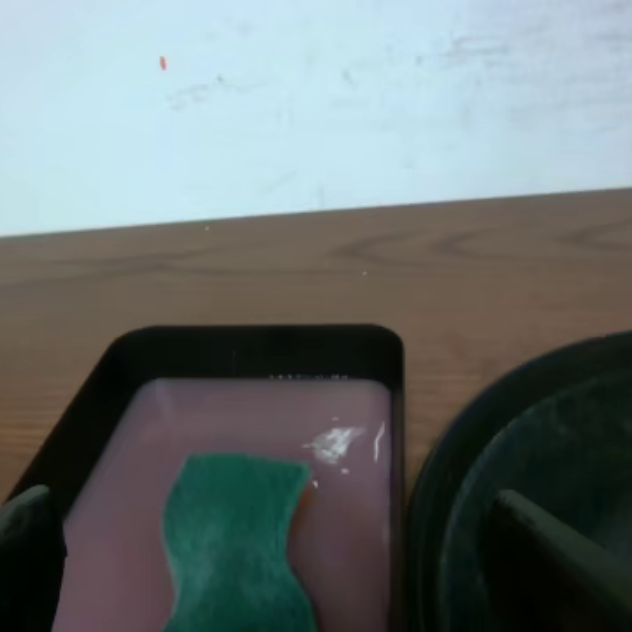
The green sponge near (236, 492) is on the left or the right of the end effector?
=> Left.
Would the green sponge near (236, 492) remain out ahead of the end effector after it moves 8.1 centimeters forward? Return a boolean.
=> True
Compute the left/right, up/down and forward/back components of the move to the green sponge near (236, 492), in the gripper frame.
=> 1.7 centimeters left, 12.1 centimeters down, 13.5 centimeters forward.
